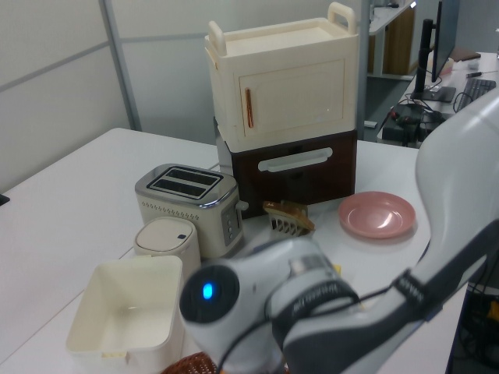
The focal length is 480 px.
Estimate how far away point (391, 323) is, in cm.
45.3
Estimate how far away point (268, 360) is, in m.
0.56
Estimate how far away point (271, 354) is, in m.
0.56
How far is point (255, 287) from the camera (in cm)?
48.4
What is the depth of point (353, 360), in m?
0.45
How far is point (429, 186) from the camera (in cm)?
48.9
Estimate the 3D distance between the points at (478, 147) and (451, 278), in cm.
13.2
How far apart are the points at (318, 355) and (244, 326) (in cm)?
7.9
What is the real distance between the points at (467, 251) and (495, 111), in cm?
14.3
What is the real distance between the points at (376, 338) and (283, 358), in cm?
22.6
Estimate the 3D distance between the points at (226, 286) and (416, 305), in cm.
18.4
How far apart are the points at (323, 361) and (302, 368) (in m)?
0.03
